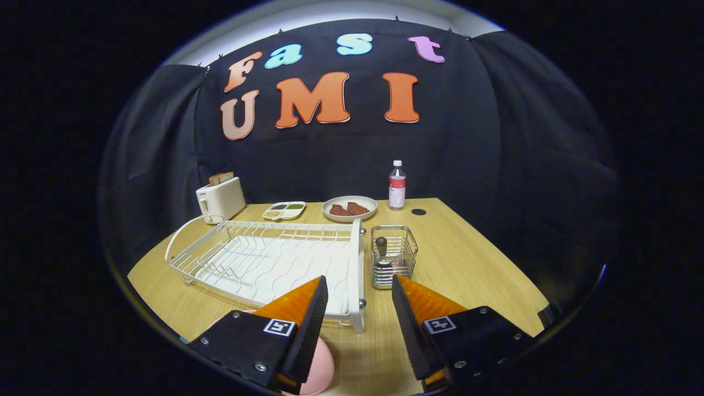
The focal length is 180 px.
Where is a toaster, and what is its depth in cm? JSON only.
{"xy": [220, 201], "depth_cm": 50.0}
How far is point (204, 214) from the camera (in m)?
0.478
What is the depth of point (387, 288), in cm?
26.3
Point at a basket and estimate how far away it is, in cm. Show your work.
Position in the image: (393, 256)
Edge pixels: (370, 257), (415, 257)
Apparent size = 415 - 370 = 45 px
Actual size ≈ 6.4 cm
Depth = focal length · actual size / apparent size = 180 · 6.4 / 45 = 25.6 cm
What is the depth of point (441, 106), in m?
0.607
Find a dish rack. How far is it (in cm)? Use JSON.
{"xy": [264, 258], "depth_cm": 34.7}
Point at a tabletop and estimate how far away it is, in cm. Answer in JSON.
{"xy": [473, 258], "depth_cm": 31.5}
